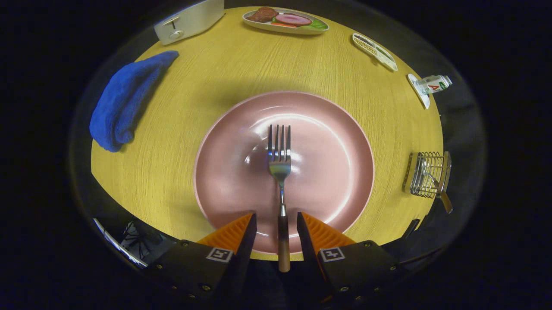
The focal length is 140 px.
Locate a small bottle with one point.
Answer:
(434, 84)

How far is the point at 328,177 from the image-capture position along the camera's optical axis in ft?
0.56

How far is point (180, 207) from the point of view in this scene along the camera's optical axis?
0.468 ft

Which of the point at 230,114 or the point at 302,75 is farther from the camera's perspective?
the point at 302,75

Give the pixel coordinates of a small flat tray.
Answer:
[374,51]

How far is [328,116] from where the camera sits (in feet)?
0.51

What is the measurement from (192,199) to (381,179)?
29.2cm

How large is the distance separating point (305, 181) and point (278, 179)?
0.04 metres

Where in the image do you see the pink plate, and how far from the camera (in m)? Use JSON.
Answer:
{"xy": [337, 142], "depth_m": 0.168}

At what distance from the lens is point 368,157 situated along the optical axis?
156 millimetres

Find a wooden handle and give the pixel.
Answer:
(444, 200)

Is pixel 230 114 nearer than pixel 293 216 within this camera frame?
Yes

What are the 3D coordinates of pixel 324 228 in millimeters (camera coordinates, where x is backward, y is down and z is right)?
(-106, 68, 38)

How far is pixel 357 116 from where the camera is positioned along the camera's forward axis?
0.19m

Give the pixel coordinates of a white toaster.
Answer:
(189, 19)

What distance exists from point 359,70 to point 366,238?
1.266 feet

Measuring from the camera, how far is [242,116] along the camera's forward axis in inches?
5.40

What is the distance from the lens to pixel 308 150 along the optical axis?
0.542ft

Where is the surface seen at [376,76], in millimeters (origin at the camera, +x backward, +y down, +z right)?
(-206, -217, 216)

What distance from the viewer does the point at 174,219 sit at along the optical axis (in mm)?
140

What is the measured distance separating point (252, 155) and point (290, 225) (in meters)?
0.11

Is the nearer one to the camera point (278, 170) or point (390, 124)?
point (278, 170)

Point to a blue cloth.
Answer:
(124,103)
